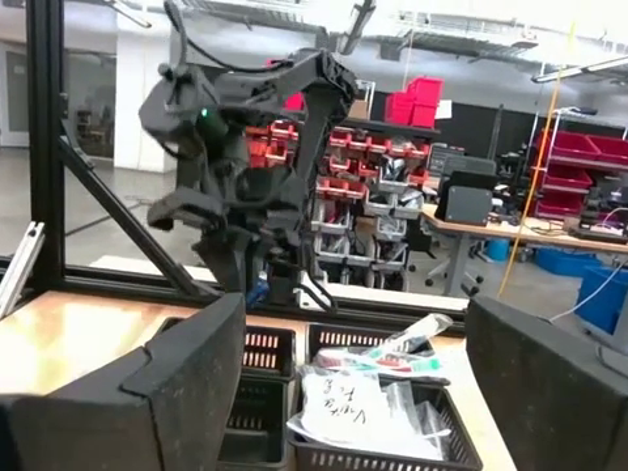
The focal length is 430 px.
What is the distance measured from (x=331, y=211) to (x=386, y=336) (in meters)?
1.757

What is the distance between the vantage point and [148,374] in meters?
0.063

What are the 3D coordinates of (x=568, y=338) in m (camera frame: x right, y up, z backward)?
(0.047, -0.019, -0.077)

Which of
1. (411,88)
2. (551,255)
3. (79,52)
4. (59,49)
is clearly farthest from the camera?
(79,52)

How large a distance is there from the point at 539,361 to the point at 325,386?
0.323 m

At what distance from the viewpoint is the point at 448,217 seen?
2204 millimetres

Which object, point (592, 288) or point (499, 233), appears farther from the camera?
point (592, 288)

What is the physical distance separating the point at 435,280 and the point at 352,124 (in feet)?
5.464

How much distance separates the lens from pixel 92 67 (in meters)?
4.786

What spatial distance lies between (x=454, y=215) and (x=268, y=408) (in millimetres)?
1973

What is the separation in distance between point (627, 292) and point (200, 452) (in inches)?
129.92

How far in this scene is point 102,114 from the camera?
4.898 meters

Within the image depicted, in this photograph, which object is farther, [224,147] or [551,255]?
[551,255]

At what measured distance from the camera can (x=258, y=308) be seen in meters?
0.656

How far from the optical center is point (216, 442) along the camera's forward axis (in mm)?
84

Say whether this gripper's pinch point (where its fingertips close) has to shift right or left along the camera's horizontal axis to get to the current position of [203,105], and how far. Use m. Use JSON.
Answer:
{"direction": "left", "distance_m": 0.112}

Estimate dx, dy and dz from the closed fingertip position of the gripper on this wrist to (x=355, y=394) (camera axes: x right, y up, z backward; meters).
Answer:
(0.027, -0.122, -0.264)

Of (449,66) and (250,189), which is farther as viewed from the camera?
(449,66)

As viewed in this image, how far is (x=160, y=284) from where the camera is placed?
0.688 m

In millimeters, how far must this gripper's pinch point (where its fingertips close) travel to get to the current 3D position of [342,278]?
2251

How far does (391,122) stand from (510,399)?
229.0cm

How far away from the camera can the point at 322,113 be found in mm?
668

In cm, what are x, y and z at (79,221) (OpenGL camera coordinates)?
(-203.9, 11.9, -362.0)

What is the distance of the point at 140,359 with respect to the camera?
0.225 ft

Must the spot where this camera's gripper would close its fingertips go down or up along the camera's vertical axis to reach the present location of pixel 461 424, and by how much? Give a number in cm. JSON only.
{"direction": "down", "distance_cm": 14.9}

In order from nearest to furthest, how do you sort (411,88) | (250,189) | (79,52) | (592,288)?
1. (250,189)
2. (411,88)
3. (592,288)
4. (79,52)

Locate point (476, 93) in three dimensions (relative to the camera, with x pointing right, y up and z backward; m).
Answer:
(1.869, 1.628, -4.823)
